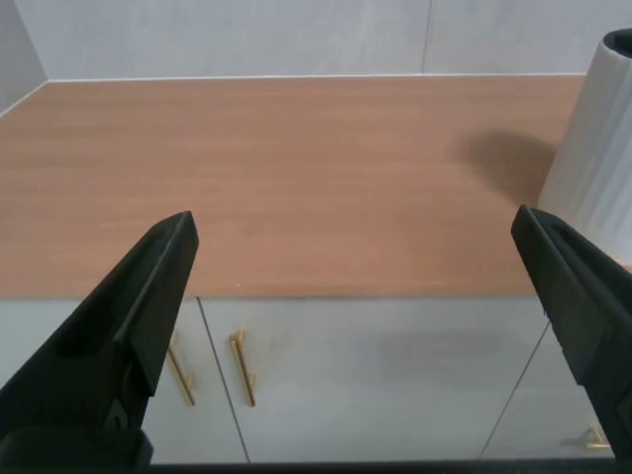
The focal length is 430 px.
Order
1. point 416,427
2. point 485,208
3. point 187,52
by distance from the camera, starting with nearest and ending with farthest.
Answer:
point 485,208
point 416,427
point 187,52

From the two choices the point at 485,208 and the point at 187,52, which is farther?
the point at 187,52

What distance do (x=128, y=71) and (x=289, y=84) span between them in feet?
1.11

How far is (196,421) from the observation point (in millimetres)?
667

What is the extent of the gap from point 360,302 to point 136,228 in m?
0.27

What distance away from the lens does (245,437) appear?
716 mm

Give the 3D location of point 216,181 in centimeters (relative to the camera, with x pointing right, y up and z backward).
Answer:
(-13.6, 7.7, -59.8)

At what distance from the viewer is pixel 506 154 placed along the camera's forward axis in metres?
0.66

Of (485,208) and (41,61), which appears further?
(41,61)

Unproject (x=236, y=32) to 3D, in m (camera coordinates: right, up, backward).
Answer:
(-0.157, 0.405, -0.855)

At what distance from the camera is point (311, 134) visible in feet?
2.32

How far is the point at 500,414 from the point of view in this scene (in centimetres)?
66.5

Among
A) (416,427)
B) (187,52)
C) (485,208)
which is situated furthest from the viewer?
(187,52)

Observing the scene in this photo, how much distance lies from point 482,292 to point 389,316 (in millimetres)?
104

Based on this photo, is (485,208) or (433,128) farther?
(433,128)

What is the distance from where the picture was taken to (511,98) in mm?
829

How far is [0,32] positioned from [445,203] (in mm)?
846

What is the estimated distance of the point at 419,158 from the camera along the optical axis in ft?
2.12

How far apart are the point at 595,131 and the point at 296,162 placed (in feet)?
1.23

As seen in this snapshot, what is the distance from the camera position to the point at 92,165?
0.64 metres

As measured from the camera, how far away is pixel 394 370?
56.6 centimetres

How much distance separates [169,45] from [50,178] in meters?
0.41

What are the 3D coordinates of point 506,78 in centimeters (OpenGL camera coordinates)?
(41.2, 34.3, -91.5)
